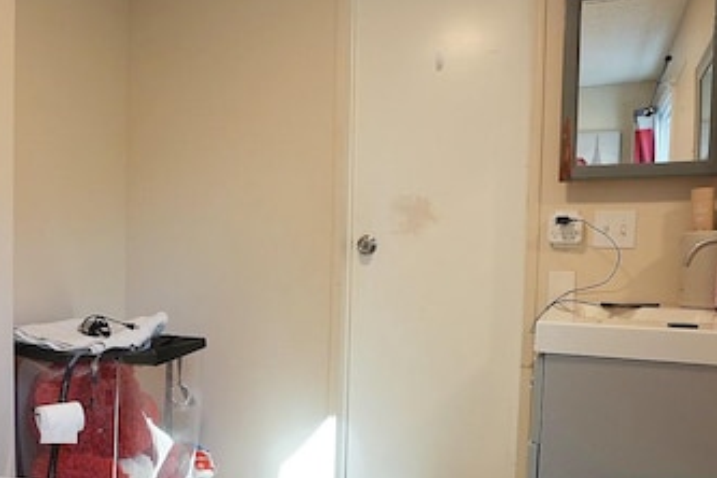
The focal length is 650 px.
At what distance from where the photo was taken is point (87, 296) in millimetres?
2388

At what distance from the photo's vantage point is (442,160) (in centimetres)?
238

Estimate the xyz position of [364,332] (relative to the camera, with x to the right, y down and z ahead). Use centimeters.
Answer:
(1, 36, 244)

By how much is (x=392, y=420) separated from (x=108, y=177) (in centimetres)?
148

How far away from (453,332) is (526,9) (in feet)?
3.59

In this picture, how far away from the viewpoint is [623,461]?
1151 mm

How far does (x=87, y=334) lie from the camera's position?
1.89 meters

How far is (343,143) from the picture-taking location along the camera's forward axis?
2.41 m

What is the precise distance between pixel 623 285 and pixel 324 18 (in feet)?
4.47

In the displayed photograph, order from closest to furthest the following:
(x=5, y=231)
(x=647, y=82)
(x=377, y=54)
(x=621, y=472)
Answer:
(x=621, y=472) < (x=5, y=231) < (x=647, y=82) < (x=377, y=54)

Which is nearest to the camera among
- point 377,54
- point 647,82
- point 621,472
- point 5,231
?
point 621,472

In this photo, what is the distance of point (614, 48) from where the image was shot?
6.97ft

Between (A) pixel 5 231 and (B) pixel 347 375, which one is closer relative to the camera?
(A) pixel 5 231

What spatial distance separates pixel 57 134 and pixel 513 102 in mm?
1599

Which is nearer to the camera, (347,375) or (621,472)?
(621,472)

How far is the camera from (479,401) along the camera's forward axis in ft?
7.63

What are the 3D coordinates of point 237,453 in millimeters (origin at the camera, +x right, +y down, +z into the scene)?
(-482, 856, 2471)

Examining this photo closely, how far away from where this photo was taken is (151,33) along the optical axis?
105 inches

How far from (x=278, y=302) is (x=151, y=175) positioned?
778 mm

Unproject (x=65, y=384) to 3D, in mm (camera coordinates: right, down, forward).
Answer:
(-848, 420, 1731)

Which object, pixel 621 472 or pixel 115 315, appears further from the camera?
pixel 115 315

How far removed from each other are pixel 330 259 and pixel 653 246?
101cm

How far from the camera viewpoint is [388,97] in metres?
2.45
